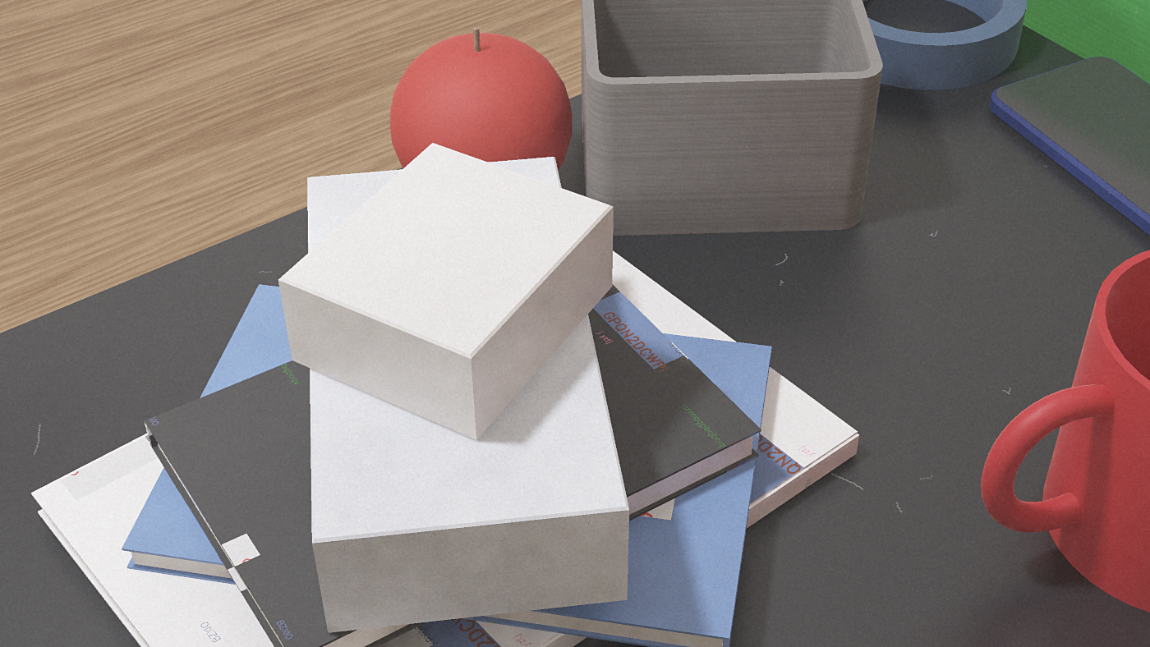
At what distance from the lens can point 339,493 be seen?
0.45 metres

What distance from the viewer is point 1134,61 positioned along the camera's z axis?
808 millimetres

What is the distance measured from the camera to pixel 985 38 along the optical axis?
2.393 feet

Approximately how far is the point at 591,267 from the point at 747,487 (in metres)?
0.09

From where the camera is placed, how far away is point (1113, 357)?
0.48 m

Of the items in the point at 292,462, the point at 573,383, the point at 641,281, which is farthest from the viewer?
the point at 641,281

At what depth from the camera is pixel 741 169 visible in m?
0.64

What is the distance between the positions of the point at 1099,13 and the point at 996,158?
0.17 metres

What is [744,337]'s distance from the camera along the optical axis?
614mm

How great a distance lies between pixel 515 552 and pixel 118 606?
0.14 meters

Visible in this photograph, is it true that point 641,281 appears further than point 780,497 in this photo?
Yes

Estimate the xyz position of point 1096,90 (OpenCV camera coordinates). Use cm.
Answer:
(23.7, -10.6, 72.5)

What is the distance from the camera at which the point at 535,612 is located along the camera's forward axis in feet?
1.62

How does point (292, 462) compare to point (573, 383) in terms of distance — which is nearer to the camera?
point (573, 383)

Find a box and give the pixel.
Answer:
(449,287)

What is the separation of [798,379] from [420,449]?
0.605 ft

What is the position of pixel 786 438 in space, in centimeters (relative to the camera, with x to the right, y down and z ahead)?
(7.4, 4.0, 55.8)

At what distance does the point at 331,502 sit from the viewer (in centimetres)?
45.0
